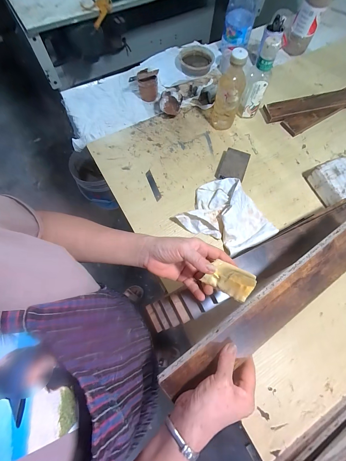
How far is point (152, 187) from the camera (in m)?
0.609
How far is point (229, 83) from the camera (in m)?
0.566
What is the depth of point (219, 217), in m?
0.531
